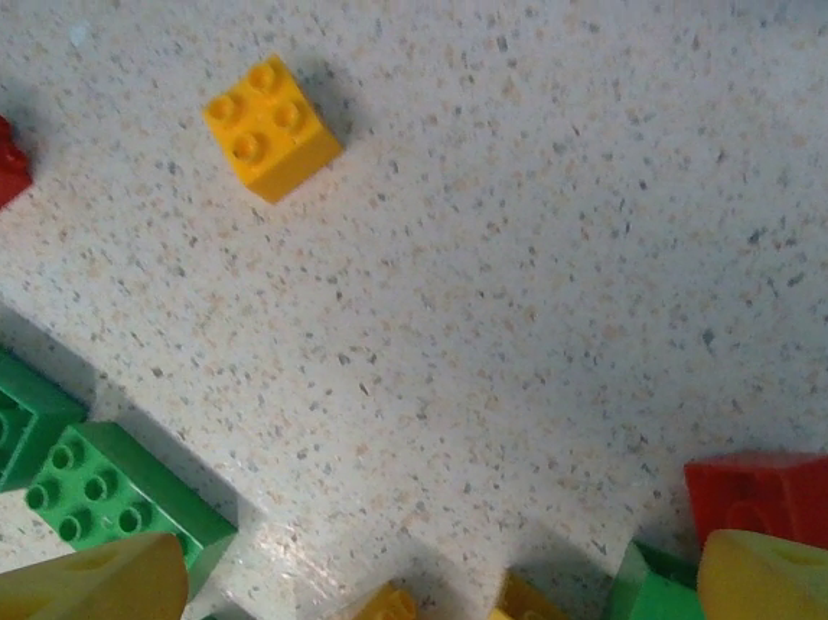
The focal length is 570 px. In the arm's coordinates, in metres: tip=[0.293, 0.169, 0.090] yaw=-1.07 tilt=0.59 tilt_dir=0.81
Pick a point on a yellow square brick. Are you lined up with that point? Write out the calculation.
Yellow square brick: pixel (271, 123)
Where the gripper would land: (492, 490)
Offset right in the picture ≈ -0.062 m
Offset up in the picture ≈ 0.113 m
Picture right, in the arm's axes = (cos(yaw), sin(yaw)) = (cos(-1.07), sin(-1.07)) = (0.480, -0.877)
Picture up, in the arm's axes = (-sin(yaw), cos(yaw)) = (0.877, 0.480)
Move = offset right × picture right + offset up × picture up = -0.062 × (0.480, -0.877) + 0.113 × (0.877, 0.480) = (0.069, 0.109) m
Target = tip + move = (0.293, 0.169) + (0.069, 0.109) = (0.362, 0.278) m
Distance to move = √(0.069² + 0.109²) = 0.129 m
Lined up (within 0.02 m)? 0.129 ≥ 0.02, so no
